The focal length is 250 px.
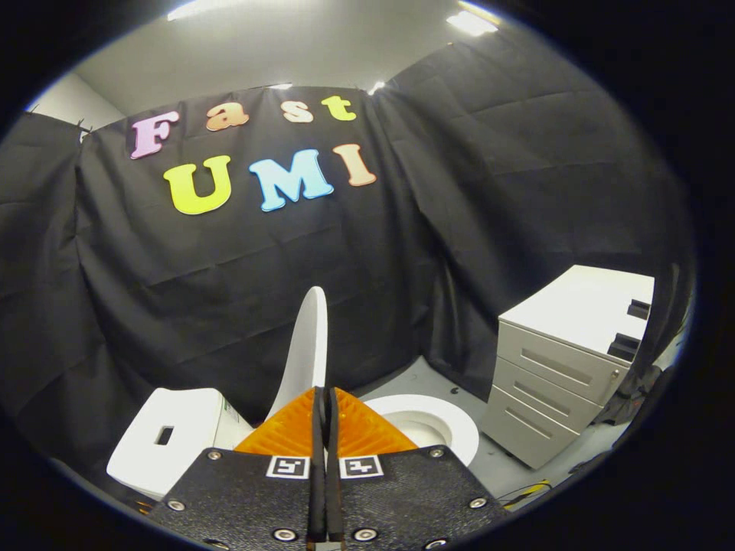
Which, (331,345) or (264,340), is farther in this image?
(331,345)

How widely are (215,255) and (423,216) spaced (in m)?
1.02

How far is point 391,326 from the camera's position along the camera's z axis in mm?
1266

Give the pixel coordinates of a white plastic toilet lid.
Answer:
[305, 348]

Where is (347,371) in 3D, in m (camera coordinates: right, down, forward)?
(-0.085, 0.522, 1.109)

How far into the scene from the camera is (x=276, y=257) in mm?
1012

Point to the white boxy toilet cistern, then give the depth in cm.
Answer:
[170,439], 21.7 cm

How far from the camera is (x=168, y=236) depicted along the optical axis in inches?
30.35

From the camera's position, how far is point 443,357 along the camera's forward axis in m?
1.23

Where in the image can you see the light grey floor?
(507, 467)

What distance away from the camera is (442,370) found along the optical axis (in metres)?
1.14

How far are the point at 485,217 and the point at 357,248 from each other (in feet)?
2.10

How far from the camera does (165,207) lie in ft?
2.52

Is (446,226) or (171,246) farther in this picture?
(446,226)

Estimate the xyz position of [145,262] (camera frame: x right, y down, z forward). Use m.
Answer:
(-0.859, -0.071, 0.701)

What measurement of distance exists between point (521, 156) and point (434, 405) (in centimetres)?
112.9

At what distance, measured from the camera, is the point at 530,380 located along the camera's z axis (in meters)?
0.46

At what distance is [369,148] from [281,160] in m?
0.51

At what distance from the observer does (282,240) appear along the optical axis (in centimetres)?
103.3

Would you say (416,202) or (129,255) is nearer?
(129,255)

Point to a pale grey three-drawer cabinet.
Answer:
(560, 366)

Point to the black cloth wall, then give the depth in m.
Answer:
(215,291), 0.865 m
